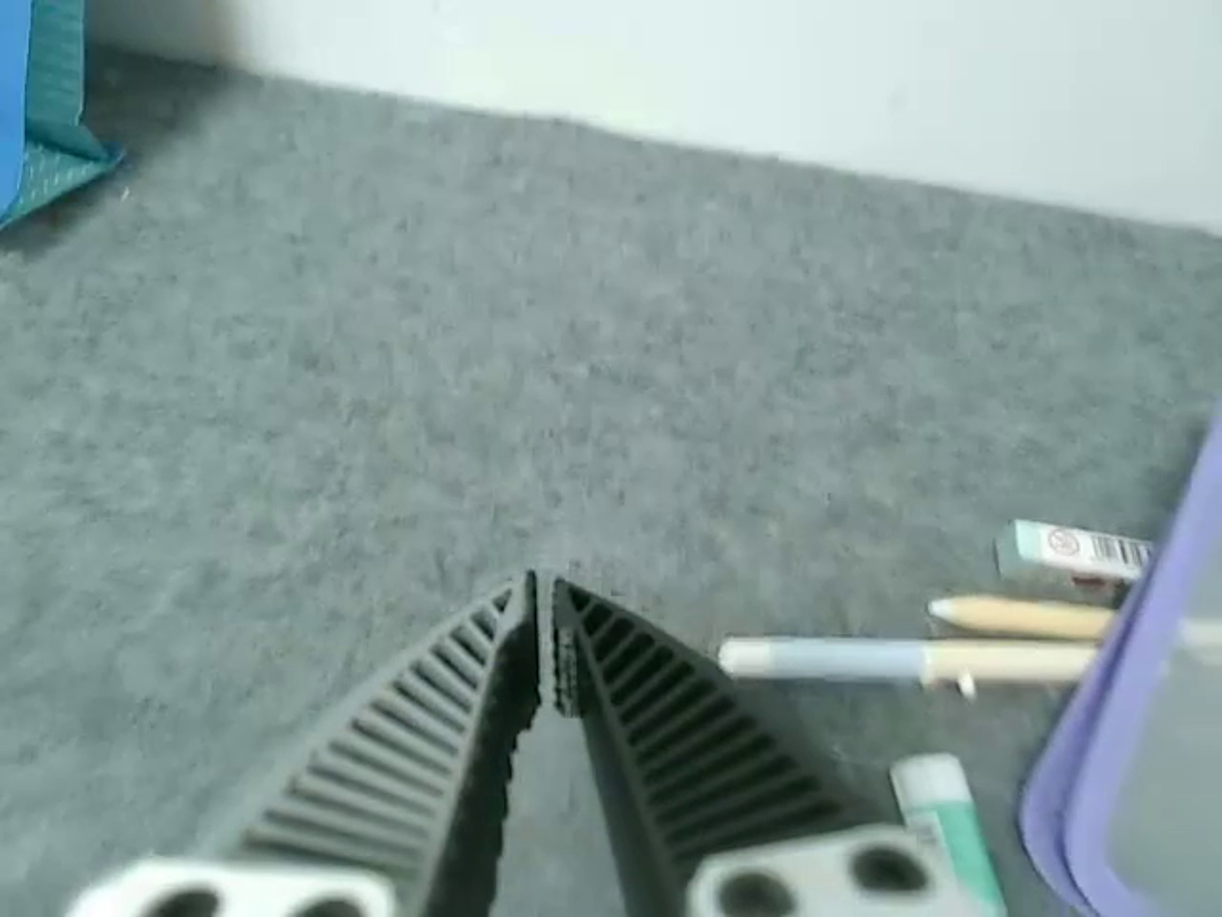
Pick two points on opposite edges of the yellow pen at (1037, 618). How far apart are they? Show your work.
True size ≈ 5.8 cm
Opposite edges: (928, 612), (1109, 622)
Apparent size = √((1109 − 928)² + (622 − 612)²) = 181 px
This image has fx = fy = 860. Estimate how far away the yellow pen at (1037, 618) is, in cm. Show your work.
Distance from the camera = focal length × true size ÷ apparent size = 860 × 5.8 ÷ 181 = 27.6 cm
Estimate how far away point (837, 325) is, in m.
0.368
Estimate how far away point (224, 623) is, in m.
0.263
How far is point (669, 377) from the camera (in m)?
0.342
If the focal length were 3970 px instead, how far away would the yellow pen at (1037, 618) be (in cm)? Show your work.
Distance from the camera = focal length × true size ÷ apparent size = 3970 × 5.8 ÷ 181 = 127.2 cm
